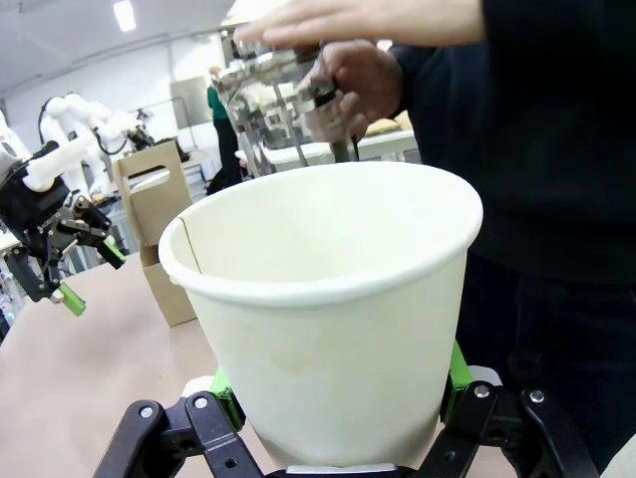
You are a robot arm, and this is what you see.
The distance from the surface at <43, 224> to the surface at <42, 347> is 255 mm.
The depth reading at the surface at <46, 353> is 424 mm.
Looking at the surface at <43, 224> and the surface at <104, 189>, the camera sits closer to the surface at <43, 224>.
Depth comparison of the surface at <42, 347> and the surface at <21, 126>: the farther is the surface at <21, 126>.
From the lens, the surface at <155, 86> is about 5334 mm away.
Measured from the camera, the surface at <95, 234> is 393 mm away.
